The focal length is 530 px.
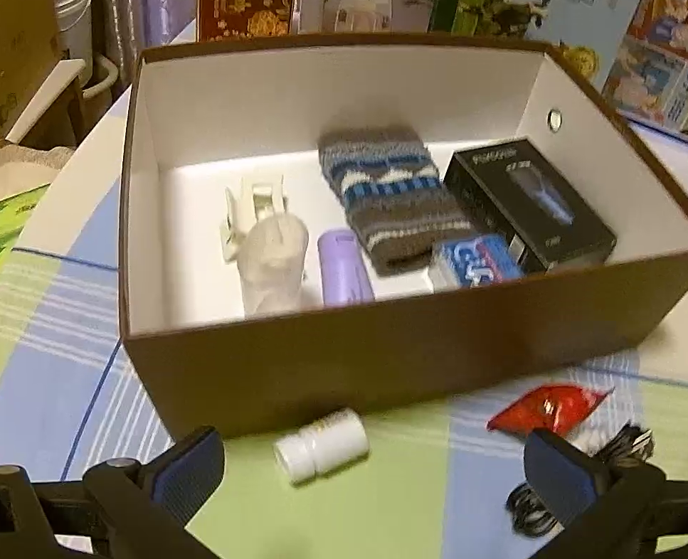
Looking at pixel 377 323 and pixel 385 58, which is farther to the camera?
pixel 385 58

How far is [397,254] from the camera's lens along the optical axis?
1.211 feet

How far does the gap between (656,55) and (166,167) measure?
53.7cm

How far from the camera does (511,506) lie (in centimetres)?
27.4

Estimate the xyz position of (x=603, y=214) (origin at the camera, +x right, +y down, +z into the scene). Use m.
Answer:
(0.206, -0.054, 0.386)

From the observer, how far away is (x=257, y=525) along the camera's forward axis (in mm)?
263

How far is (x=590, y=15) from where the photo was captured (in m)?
0.452

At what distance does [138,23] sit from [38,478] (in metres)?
1.530

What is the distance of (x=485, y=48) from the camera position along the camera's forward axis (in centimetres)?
40.7

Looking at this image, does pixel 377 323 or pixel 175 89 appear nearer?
pixel 377 323

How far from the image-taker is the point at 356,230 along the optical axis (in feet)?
1.272

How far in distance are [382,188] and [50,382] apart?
0.273 m

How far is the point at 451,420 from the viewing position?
31.6 cm

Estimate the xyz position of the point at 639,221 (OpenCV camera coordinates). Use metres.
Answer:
(0.216, -0.045, 0.347)

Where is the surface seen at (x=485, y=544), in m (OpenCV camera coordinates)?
(0.079, 0.149, 0.266)

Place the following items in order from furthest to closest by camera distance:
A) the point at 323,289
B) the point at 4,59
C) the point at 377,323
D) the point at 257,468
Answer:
the point at 4,59 → the point at 323,289 → the point at 257,468 → the point at 377,323

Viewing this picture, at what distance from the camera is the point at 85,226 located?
1.266ft

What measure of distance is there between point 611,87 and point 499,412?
45.3 cm

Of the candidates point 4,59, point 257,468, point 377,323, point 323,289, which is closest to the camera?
point 377,323

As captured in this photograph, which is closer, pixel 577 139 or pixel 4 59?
pixel 577 139

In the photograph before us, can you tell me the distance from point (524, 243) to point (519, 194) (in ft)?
0.151

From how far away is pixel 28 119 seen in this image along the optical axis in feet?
3.337

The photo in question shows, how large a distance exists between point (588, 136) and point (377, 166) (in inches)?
6.90
